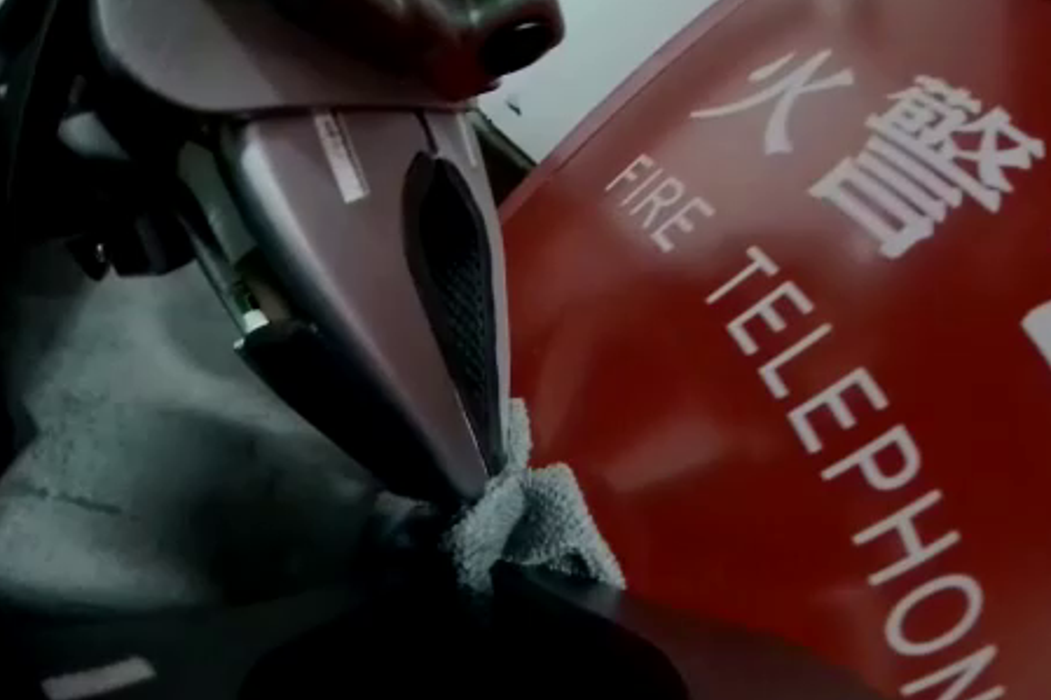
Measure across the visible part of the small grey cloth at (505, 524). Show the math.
Actual size: about 3.7 cm
Edges: (448, 553), (580, 487)
Size in pixels = sqrt((580 - 448)^2 + (553 - 487)^2) = 148 px
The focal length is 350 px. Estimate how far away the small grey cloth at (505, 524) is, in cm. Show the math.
Depth = focal length * actual size / size in pixels = 350 * 3.7 / 148 = 8.8 cm
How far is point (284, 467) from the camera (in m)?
0.17
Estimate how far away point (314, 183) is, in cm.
4.9
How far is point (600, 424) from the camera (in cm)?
9.5
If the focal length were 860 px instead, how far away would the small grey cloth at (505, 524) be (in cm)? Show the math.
Depth = focal length * actual size / size in pixels = 860 * 3.7 / 148 = 21.5 cm
